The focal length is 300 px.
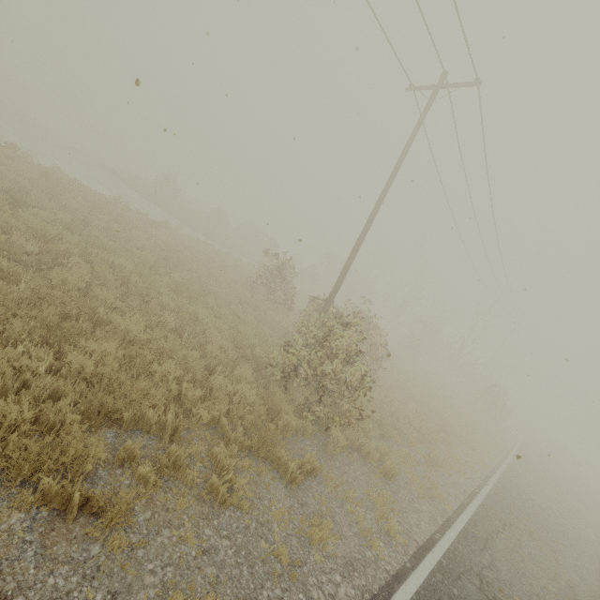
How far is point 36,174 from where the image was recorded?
36.4 ft

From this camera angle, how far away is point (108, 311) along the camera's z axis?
266 inches

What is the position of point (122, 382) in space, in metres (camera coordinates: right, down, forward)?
(-3.02, 1.39, 5.10)

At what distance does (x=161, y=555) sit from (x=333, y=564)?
258 centimetres

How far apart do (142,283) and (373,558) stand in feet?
25.8

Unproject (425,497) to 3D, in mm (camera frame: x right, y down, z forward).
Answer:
(3210, 5062, 7695)

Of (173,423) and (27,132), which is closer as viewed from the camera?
(173,423)

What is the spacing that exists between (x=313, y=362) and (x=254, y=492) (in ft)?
12.1

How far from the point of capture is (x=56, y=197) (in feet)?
36.1

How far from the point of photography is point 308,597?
379cm

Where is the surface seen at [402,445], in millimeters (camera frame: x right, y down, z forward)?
(3443, 4890, 10062)

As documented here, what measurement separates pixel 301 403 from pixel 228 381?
93.3 inches

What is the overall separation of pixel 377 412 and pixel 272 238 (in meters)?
28.1

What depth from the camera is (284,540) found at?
14.2 feet

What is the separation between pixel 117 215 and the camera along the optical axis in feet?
42.3

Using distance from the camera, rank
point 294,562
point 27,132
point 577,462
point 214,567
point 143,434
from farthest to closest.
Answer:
1. point 577,462
2. point 27,132
3. point 143,434
4. point 294,562
5. point 214,567

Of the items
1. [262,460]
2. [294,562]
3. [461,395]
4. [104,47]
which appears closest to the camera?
[294,562]

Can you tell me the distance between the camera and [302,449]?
6527 millimetres

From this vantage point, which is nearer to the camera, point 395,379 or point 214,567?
point 214,567

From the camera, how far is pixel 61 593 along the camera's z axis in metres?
2.59

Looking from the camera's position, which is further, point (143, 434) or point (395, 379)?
point (395, 379)

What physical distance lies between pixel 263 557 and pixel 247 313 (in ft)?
27.6

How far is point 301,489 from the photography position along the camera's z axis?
543cm
